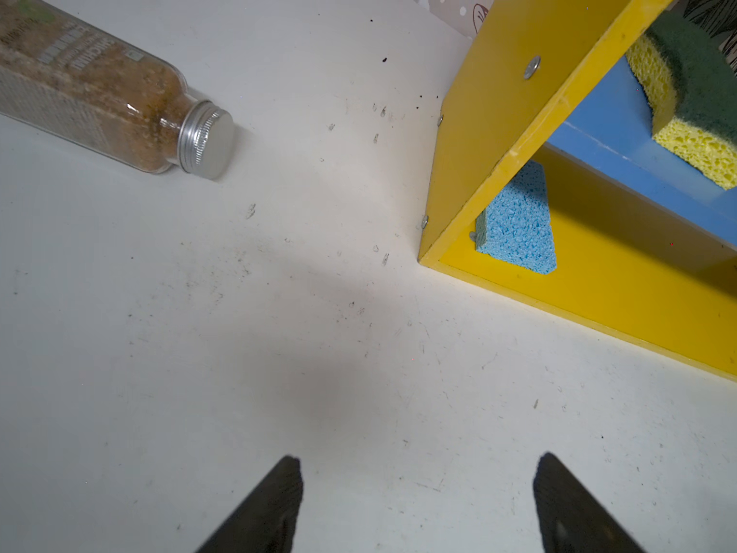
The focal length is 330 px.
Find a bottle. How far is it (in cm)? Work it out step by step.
Pixel: (47, 69)
Edges: (67, 139), (109, 35)
Apparent size = sqrt((109 - 67)^2 + (139 - 35)^2) = 112 px
Actual size ≈ 5.9 cm
Depth = focal length * actual size / apparent size = 330 * 5.9 / 112 = 17.4 cm
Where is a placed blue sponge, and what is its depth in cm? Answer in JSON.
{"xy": [512, 224], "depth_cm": 28.8}
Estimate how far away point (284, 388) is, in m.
0.192
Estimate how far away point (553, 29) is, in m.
0.158
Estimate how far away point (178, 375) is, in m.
0.174
